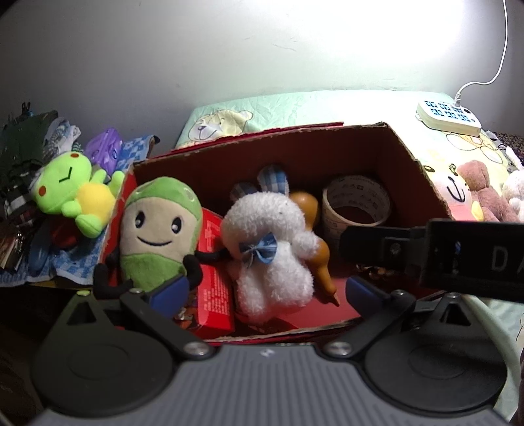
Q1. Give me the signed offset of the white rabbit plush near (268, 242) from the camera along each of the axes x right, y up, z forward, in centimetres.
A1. -0.1, -2.0, 20.4

